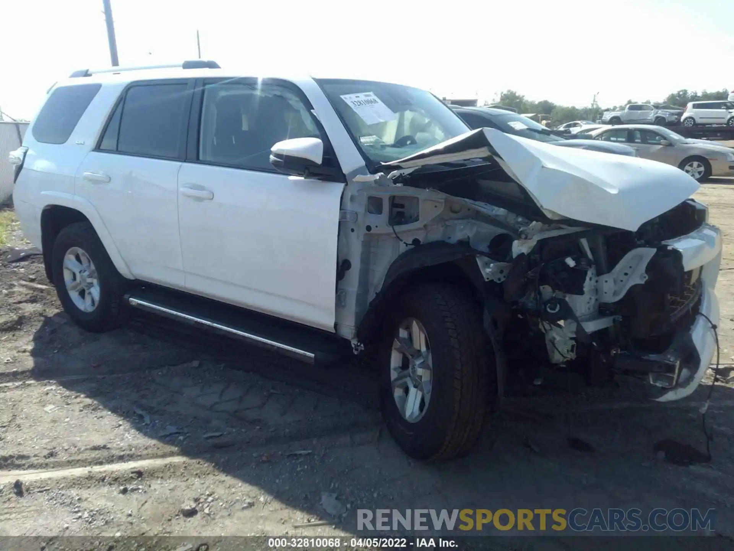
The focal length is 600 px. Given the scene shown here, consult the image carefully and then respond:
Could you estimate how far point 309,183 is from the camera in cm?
352

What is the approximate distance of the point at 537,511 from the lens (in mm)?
2932

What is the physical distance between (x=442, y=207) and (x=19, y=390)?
3.31 metres

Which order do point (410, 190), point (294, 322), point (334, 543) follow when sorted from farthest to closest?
point (294, 322) > point (410, 190) > point (334, 543)

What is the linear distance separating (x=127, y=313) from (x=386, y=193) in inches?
115

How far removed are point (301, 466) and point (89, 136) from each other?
330 centimetres

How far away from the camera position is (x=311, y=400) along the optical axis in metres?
4.03

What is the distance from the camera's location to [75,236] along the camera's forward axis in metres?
5.02

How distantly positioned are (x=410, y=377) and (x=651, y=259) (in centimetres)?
136

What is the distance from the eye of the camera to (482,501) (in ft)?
9.82

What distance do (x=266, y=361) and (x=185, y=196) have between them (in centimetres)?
138

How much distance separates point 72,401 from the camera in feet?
13.5

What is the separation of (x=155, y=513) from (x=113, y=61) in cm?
1453

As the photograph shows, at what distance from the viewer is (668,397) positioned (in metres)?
3.00

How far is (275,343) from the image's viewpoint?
3.67 meters

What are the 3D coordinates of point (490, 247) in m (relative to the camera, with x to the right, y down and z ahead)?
(0.63, -0.14, 3.10)

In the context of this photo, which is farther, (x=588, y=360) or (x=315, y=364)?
(x=315, y=364)

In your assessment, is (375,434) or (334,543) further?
(375,434)

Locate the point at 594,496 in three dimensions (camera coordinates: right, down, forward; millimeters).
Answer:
(1144, 1110, 3035)

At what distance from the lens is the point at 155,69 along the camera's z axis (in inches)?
197

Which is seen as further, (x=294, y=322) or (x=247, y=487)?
(x=294, y=322)

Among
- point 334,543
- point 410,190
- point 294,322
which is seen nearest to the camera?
point 334,543

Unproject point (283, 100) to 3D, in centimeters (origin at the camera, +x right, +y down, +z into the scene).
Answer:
(-53, -111, 382)
